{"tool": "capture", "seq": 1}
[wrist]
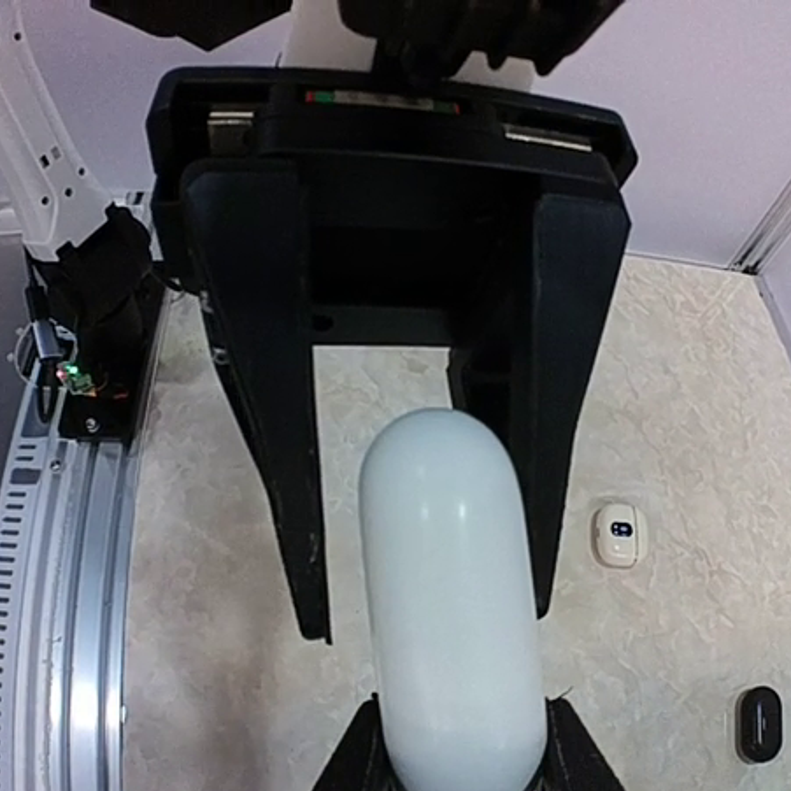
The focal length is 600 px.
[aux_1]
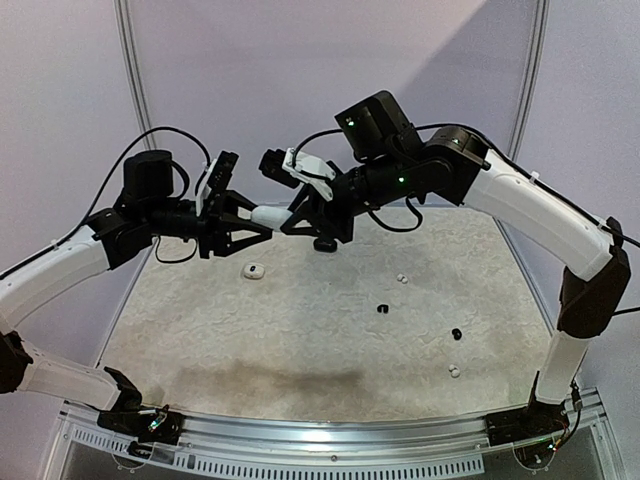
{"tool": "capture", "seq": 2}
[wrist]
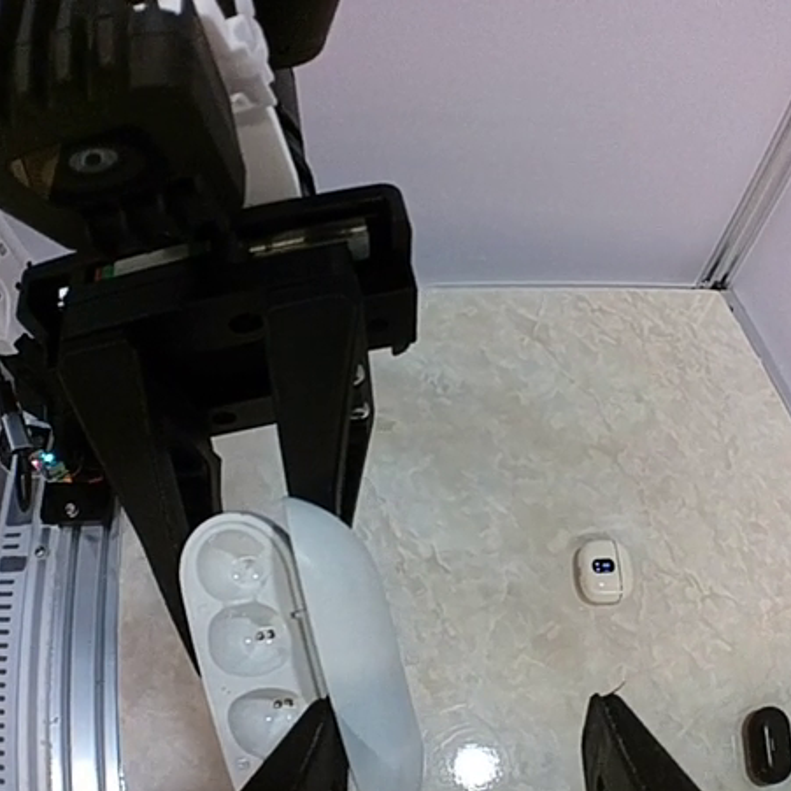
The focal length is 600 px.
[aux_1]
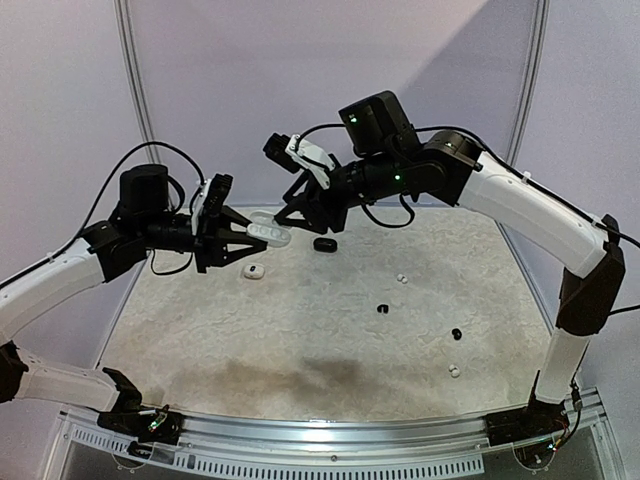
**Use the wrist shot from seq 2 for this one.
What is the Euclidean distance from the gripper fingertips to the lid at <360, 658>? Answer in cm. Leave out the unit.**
2

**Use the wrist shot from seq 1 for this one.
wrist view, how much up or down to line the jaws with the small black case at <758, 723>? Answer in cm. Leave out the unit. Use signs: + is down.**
31

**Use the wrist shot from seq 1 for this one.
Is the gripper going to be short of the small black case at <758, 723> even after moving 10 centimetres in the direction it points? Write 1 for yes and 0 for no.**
1

